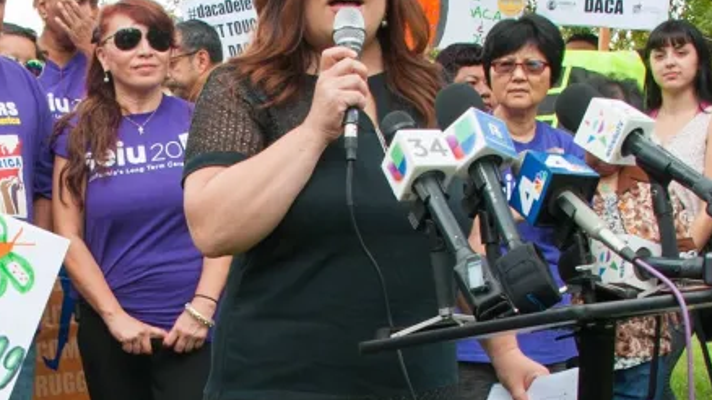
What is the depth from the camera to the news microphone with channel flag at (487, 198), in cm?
202.3
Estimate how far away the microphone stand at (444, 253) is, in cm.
204.7
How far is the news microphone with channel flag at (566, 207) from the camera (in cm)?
208.6
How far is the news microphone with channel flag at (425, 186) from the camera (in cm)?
204.9
